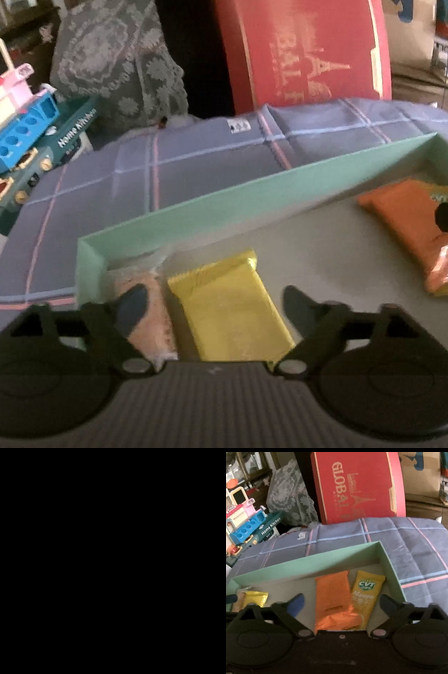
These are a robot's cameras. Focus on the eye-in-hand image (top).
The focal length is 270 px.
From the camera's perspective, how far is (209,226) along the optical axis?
0.22m

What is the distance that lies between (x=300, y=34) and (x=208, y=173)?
1.131ft

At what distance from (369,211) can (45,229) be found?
37.8cm

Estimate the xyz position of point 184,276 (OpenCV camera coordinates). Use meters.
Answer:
(-0.030, 0.040, 0.198)

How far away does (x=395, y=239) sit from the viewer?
208 mm

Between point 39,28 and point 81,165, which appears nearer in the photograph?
point 81,165

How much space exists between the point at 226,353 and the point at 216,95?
2.312 ft

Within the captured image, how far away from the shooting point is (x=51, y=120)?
0.62 m

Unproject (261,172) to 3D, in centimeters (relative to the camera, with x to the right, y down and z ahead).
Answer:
(4.2, -5.8, 29.3)

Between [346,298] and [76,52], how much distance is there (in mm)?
1035

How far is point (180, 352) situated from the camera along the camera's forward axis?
0.545ft

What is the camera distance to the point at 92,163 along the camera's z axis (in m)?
0.36

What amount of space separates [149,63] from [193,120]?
0.730 feet

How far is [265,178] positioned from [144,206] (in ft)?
0.48

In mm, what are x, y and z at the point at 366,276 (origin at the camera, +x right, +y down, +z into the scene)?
(117, 43, 193)

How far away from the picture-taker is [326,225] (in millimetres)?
229

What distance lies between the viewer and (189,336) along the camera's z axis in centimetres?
17.3

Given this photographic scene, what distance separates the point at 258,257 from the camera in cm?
21.9

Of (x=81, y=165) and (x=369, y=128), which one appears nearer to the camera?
(x=369, y=128)

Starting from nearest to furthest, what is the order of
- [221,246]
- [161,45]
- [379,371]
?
[379,371] → [221,246] → [161,45]

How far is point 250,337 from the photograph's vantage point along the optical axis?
0.16m

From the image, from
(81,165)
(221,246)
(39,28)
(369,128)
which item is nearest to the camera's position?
(221,246)

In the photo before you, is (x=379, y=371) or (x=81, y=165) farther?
(x=81, y=165)
